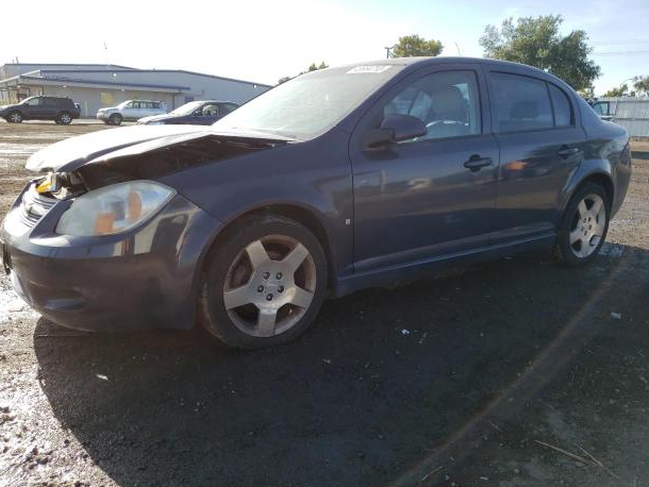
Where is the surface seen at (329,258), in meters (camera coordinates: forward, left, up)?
(3.23, -0.03, -0.09)

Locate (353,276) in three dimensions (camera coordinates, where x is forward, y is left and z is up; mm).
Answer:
(3317, -184, -210)

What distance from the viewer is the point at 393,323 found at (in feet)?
11.5

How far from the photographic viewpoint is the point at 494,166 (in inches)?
152

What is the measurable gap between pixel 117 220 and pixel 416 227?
1856 mm

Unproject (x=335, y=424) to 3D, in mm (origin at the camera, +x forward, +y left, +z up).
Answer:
(2396, -51, -823)

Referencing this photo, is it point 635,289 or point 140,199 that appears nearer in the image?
point 140,199

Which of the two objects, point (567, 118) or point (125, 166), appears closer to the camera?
point (125, 166)

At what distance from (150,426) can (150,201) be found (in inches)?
41.7

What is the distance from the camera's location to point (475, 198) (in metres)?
3.77

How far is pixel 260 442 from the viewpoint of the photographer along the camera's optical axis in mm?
2260

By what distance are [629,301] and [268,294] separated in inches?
112

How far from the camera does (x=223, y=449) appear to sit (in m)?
2.21

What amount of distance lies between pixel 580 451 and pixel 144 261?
2147mm

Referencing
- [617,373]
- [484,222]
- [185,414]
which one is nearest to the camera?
[185,414]

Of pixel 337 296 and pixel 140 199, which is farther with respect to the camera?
pixel 337 296

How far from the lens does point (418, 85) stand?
3.64m

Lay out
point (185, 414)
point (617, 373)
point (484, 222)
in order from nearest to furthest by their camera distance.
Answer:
point (185, 414), point (617, 373), point (484, 222)

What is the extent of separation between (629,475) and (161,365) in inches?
88.5

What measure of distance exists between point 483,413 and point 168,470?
144cm

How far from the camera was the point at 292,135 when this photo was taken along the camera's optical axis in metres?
3.36

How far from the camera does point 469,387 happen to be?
2.74 m

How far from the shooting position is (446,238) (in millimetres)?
3708
